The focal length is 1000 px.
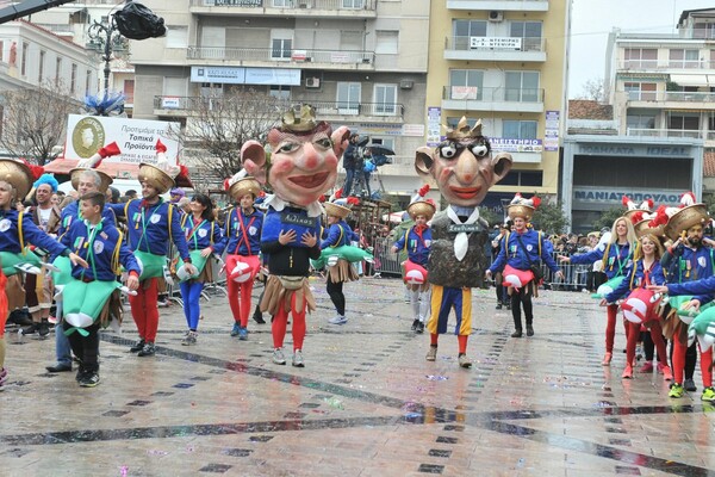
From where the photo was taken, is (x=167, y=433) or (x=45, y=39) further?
(x=45, y=39)

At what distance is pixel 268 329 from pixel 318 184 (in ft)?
14.0

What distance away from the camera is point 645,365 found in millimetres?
11797

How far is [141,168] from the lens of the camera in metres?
10.4

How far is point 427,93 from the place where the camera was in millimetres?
48281

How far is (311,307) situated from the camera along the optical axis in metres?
10.1

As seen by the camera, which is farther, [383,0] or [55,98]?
[383,0]

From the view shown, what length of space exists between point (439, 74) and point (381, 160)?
19.6 m

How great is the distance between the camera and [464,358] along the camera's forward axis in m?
11.0

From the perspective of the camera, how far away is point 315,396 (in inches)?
336

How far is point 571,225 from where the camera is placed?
161ft

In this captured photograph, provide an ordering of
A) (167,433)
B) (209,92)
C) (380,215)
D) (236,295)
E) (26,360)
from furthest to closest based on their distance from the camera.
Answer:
(209,92)
(380,215)
(236,295)
(26,360)
(167,433)

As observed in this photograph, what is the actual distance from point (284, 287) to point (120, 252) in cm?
177

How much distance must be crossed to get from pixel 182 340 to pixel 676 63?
48.9m

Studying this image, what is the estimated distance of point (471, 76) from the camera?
158 feet

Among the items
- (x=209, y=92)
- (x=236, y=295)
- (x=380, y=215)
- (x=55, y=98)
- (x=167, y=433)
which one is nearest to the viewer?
(x=167, y=433)

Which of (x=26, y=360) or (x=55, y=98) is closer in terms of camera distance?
(x=26, y=360)

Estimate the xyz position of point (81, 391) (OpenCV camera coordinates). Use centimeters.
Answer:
(-228, 127, 827)

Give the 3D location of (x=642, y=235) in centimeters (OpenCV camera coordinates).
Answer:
(316, -3, 1105)

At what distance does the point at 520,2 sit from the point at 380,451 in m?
42.9

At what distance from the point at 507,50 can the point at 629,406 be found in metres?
40.0

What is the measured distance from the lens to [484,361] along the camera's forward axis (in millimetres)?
11695

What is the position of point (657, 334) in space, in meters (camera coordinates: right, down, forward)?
(3.21, 1.03, 10.72)
